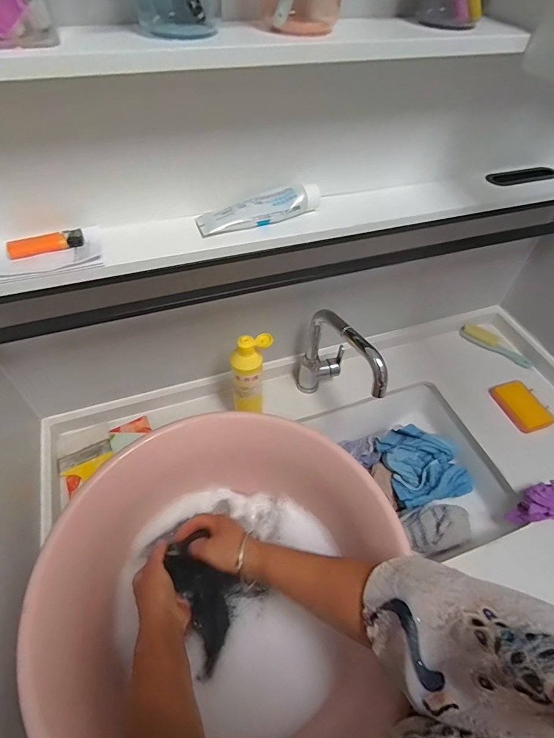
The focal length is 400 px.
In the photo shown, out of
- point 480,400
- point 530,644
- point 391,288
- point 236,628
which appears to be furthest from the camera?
point 391,288

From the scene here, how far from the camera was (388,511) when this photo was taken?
498mm

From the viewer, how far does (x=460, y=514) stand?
710 mm

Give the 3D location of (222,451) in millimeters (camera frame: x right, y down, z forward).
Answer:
(-86, 129, 620)

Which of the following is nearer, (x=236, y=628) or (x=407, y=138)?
(x=236, y=628)

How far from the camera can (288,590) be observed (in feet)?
1.443

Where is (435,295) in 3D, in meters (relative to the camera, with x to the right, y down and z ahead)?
(0.434, -0.200, 1.086)

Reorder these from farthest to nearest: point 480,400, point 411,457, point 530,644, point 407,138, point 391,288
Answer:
point 391,288
point 480,400
point 411,457
point 407,138
point 530,644

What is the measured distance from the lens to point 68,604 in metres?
0.448

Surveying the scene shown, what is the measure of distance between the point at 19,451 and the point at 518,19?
86.5cm

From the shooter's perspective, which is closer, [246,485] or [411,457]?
[246,485]

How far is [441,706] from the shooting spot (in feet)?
0.961

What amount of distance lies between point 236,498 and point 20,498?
0.319 metres

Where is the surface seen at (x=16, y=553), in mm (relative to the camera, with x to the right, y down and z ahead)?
(-349, 248, 533)

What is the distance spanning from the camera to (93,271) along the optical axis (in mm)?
451

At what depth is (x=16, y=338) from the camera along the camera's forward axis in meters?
0.495

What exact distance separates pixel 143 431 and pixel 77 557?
11.74 inches

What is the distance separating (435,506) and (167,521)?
1.603ft

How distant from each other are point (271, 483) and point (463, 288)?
2.485ft

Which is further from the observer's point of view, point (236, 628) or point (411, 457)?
point (411, 457)

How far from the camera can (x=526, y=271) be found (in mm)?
934

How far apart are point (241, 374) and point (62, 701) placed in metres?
0.433

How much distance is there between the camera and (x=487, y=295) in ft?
3.370
